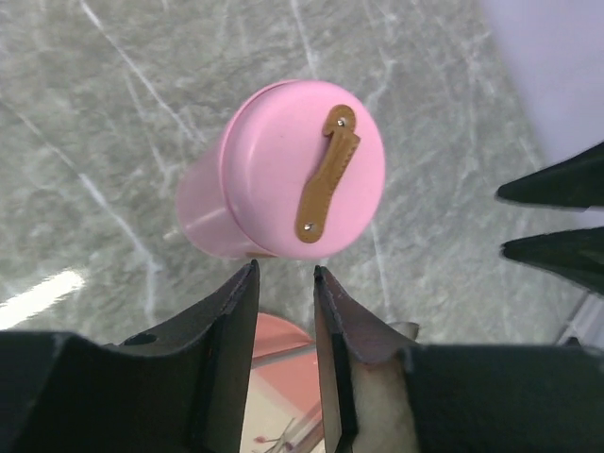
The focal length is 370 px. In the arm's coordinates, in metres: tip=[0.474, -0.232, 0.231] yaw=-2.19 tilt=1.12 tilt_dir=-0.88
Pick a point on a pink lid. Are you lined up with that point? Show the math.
Pink lid: pixel (276, 143)
Spot straight below the gripper: (187, 282)
Error right in the picture ≈ 0.010 m
Error up in the picture ≈ 0.071 m
Picture right, in the arm's axes = (cos(yaw), sin(yaw)) = (cos(-2.19), sin(-2.19)) = (-0.580, -0.814)
Picture up, in the arm's axes = (-sin(yaw), cos(yaw)) = (0.814, -0.580)
Move = error right · picture right + error up · picture up = 0.010 · (-0.580, -0.814) + 0.071 · (0.814, -0.580) = (0.052, -0.049) m
New position = tip + move = (0.474, -0.232) + (0.052, -0.049) = (0.526, -0.281) m
Length of the move = √(0.052² + (-0.049)²) = 0.071 m
Lined up (within 0.02 m)? 0.071 ≥ 0.02, so no
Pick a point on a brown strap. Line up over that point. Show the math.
Brown strap: pixel (341, 123)
Spot straight below the gripper: (187, 282)
Error right in the picture ≈ 0.048 m
Error up in the picture ≈ 0.089 m
Picture right, in the arm's axes = (cos(yaw), sin(yaw)) = (cos(-2.19), sin(-2.19)) = (-0.580, -0.814)
Picture up, in the arm's axes = (-sin(yaw), cos(yaw)) = (0.814, -0.580)
Move = error right · picture right + error up · picture up = 0.048 · (-0.580, -0.814) + 0.089 · (0.814, -0.580) = (0.045, -0.091) m
New position = tip + move = (0.474, -0.232) + (0.045, -0.091) = (0.519, -0.323) m
Length of the move = √(0.045² + (-0.091)²) = 0.102 m
Lined up already (within 0.02 m)? 0.102 ≥ 0.02, so no
